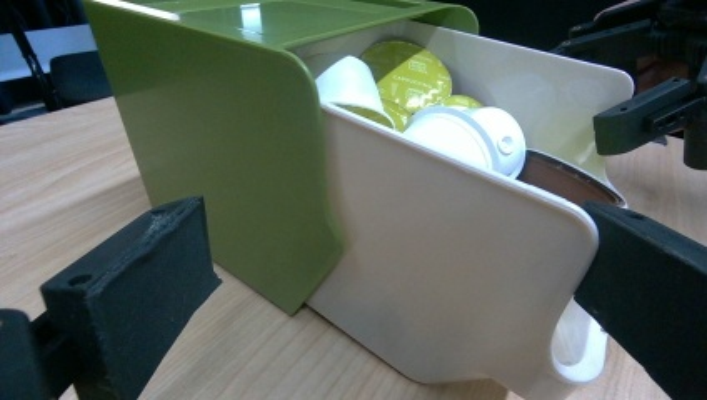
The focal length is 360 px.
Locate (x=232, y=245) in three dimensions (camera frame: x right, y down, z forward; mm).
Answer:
(-61, 23, 181)

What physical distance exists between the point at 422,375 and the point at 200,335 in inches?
4.09

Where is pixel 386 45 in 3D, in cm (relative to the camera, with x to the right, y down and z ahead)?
(1.8, -8.8, 20.6)

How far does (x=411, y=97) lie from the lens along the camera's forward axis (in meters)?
0.190

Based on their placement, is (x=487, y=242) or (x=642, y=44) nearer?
(x=487, y=242)

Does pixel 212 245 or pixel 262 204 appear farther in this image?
pixel 212 245

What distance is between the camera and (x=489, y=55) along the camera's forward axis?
0.639ft

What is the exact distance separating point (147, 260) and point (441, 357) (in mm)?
102

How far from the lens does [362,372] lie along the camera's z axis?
6.36 inches

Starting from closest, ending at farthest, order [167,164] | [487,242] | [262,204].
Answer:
[487,242], [262,204], [167,164]

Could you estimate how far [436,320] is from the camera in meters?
0.115

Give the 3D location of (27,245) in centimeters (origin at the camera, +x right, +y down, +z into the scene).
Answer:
(-19.2, 2.7, 21.1)

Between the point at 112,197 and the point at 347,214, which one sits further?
the point at 112,197

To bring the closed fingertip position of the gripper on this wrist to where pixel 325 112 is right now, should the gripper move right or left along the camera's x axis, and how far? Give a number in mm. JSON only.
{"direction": "left", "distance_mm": 18}

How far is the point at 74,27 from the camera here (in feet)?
4.778

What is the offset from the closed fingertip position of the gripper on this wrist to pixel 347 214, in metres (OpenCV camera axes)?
(-0.012, -0.003, 0.014)

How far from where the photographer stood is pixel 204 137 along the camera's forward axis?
0.150 metres

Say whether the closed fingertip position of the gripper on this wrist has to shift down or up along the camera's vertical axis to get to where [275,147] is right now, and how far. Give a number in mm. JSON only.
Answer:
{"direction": "up", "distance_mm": 26}

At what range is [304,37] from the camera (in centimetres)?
11.9

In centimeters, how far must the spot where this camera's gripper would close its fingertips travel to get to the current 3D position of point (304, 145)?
3.6

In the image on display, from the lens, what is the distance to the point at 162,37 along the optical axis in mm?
135

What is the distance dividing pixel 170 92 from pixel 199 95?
0.066 ft

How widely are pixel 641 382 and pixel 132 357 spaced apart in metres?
0.207

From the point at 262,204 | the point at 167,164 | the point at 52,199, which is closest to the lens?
the point at 262,204

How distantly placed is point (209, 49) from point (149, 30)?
0.121ft

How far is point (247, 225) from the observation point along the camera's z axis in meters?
0.162

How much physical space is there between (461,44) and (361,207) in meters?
0.138
